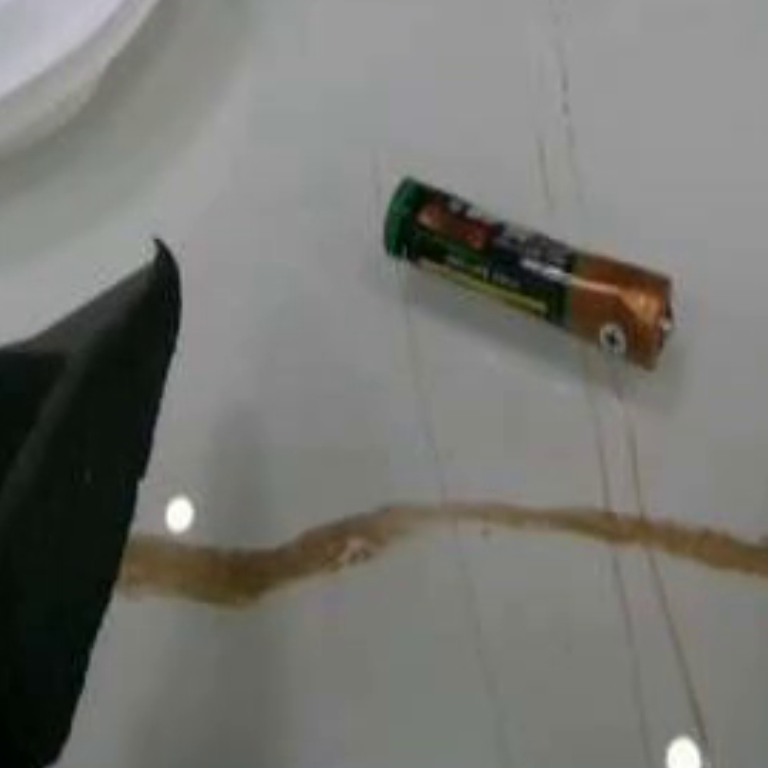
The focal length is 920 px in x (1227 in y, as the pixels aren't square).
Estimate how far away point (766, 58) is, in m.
0.15
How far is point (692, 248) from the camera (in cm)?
13.6
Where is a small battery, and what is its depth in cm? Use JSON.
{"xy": [610, 300], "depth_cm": 12.3}
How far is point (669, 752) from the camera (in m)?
0.10
